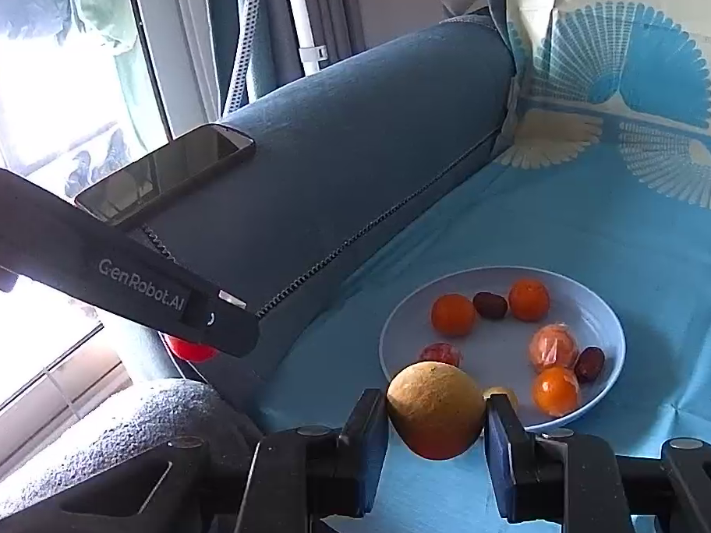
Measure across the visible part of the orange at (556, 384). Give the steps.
Real size ~ 3.8 cm
Endpoints: (556, 366), (556, 418)
Size in the image = 418 - 366 = 52 px
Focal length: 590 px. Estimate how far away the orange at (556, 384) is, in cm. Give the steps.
Depth = focal length * real size / size in the image = 590 * 3.8 / 52 = 43.1 cm
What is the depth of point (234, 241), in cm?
46.4
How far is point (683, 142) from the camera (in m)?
0.75
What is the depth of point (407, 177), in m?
0.65
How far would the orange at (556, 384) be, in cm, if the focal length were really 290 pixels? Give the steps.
Depth = focal length * real size / size in the image = 290 * 3.8 / 52 = 21.2 cm
